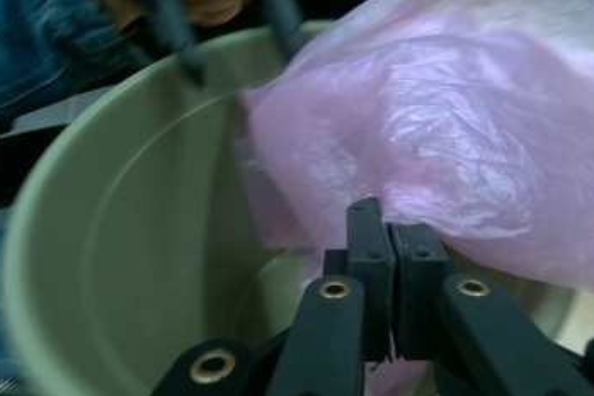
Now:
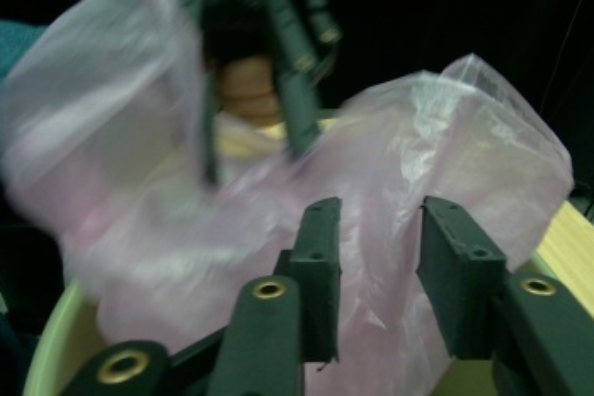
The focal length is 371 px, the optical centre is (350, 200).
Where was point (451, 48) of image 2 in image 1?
out of view
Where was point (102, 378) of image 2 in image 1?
on the gripper
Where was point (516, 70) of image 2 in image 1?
out of view
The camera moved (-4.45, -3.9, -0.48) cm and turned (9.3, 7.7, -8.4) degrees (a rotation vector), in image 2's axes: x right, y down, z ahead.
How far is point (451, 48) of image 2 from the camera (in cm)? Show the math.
In image 1: out of view, so can't triangulate
Depth ≈ 151.6 cm
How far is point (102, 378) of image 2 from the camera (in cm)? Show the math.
In image 1: it moves with the camera, so can't triangulate
Depth ≈ 5.3 cm
